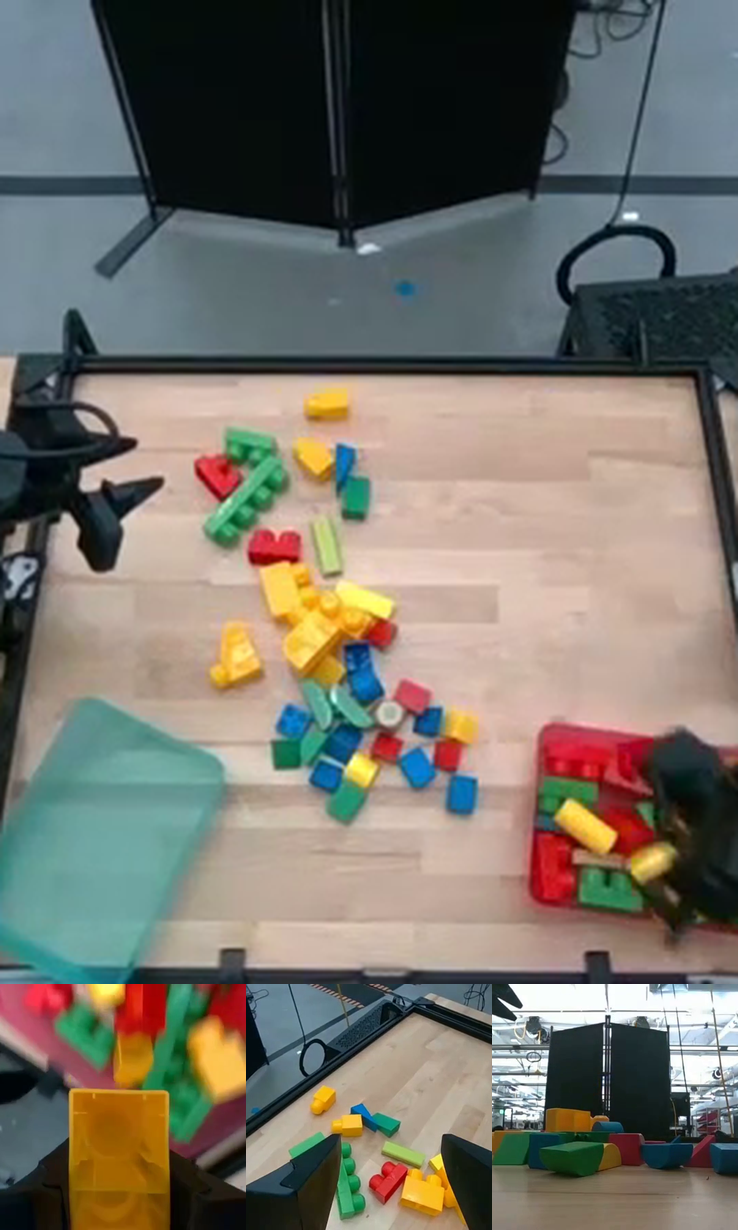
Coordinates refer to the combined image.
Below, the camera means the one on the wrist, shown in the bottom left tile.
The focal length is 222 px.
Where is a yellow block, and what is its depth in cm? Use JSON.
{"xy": [119, 1155], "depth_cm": 7.1}
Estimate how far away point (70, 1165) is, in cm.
7.2
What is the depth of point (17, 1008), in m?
0.216
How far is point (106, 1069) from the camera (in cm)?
26.2
